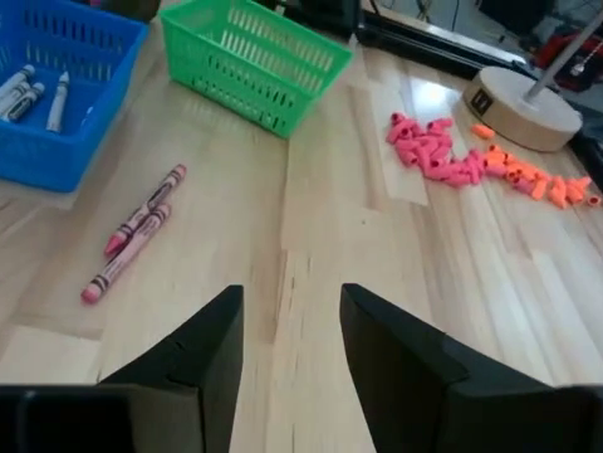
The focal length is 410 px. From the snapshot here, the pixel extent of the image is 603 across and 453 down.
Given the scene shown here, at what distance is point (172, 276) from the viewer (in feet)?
0.781

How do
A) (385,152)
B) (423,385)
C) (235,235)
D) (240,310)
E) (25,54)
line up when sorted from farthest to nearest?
1. (385,152)
2. (25,54)
3. (235,235)
4. (240,310)
5. (423,385)

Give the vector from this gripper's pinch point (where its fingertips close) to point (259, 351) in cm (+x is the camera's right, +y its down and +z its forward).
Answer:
(-2.3, 5.1, 11.8)

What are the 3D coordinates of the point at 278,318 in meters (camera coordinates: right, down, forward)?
(-0.015, 0.056, 0.246)

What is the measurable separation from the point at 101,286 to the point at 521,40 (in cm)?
396.9

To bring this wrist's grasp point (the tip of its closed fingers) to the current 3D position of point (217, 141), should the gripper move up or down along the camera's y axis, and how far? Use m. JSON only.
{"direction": "up", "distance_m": 0.090}

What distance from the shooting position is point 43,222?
0.752ft

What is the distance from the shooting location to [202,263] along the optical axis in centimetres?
25.2

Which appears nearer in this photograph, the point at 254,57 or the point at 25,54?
the point at 25,54

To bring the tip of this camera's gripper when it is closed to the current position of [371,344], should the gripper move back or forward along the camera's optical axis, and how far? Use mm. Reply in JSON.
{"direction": "back", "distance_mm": 24}

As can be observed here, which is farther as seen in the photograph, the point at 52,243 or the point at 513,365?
the point at 513,365

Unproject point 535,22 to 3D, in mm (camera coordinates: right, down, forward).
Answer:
(1833, -1611, 3401)

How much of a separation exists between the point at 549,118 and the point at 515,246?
8.99 inches

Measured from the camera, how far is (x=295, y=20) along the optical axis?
1.766 ft

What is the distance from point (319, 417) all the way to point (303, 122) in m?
0.270

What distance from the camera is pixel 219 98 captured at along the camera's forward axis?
0.361 m

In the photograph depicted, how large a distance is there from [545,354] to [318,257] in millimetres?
177

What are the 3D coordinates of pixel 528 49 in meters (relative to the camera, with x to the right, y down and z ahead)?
(1.728, -1.356, 3.306)

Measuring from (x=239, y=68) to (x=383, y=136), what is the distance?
6.69 inches

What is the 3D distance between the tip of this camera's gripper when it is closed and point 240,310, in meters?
0.024

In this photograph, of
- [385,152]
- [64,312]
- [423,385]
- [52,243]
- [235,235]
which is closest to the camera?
[423,385]

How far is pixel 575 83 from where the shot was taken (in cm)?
333.2

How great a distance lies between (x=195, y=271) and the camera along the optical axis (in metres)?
0.246

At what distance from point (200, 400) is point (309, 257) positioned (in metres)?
0.229

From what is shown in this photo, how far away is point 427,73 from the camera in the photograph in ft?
1.897

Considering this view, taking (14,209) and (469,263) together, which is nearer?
(14,209)

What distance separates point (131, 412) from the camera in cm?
3.4
